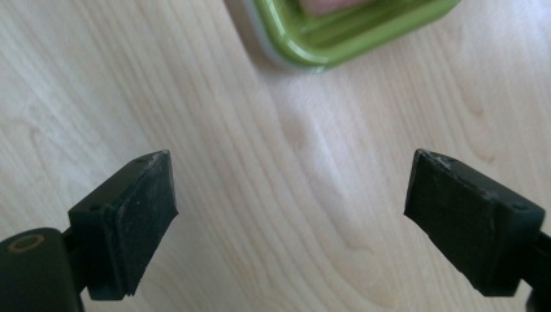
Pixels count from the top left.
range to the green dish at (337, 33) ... 0.119 meters.
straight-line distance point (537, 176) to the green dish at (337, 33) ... 0.165 meters.
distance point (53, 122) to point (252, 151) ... 0.098 meters.
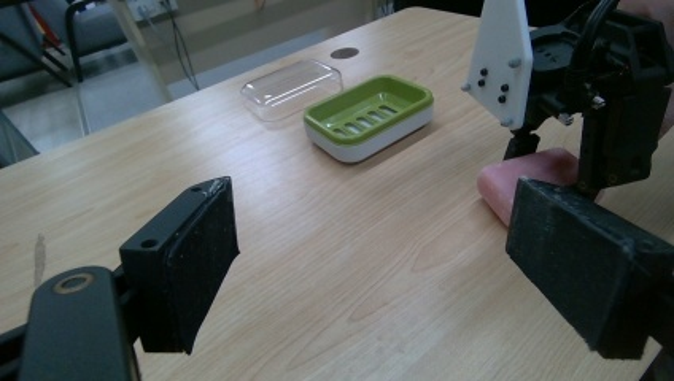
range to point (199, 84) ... 1.490 meters.
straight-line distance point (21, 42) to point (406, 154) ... 3.529 meters.
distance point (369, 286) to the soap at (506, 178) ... 0.135 meters.
